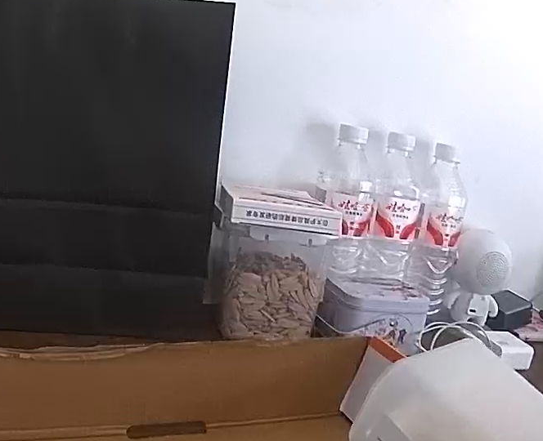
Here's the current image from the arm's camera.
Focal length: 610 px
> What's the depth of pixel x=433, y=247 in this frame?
I'd estimate 71.3 cm.
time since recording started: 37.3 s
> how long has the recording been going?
37.3 s
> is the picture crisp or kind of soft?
it's kind of soft, with fine details a bit blurry.
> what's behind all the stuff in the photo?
a plain white wall
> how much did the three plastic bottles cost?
i can't tell what they cost from a photo.
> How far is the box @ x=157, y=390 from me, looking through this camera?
39.8 cm or so.
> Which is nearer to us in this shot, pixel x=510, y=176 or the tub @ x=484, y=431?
The tub @ x=484, y=431 is closest.
